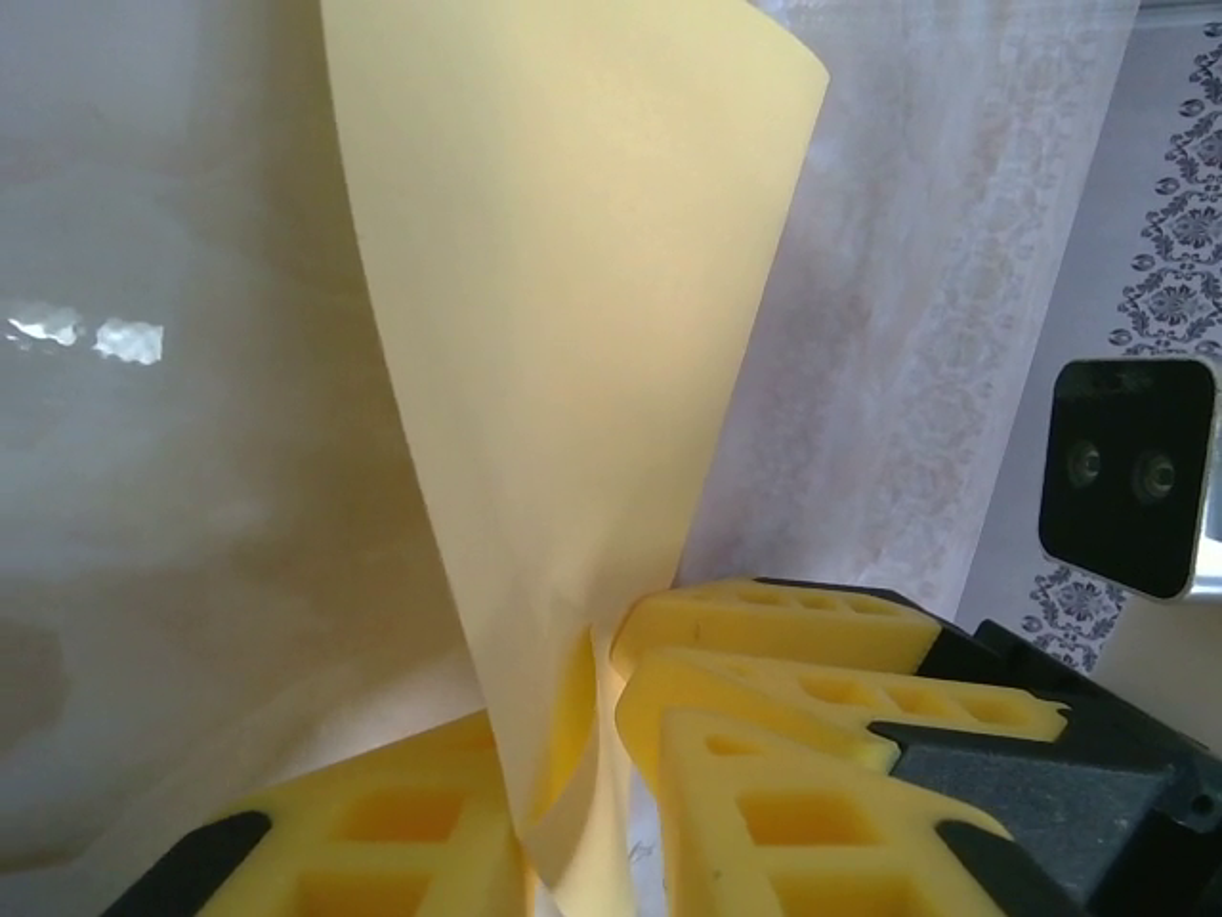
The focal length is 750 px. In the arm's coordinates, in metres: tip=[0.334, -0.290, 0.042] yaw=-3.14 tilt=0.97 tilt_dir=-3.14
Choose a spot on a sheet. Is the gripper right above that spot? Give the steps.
Sheet: pixel (573, 344)
Spot straight below the gripper: (571, 721)
Gap right in the image ≈ 0.023 m
Gap up in the image ≈ 0.041 m
Image right, in the arm's axes = (cos(yaw), sin(yaw)) = (cos(-3.14), sin(-3.14)) = (-1.000, -0.002)
Image up, in the arm's axes = (-sin(yaw), cos(yaw)) = (0.002, -1.000)
Move = gap right * image right + gap up * image up = 0.023 * (-1.000, -0.002) + 0.041 * (0.002, -1.000) = (-0.023, -0.041) m
Target = tip + move = (0.334, -0.290) + (-0.023, -0.041) = (0.311, -0.331) m
Distance to move = sqrt((-0.023)^2 + (-0.041)^2) = 0.047 m
Lined up (within 0.02 m)? 0.047 >= 0.02, so no
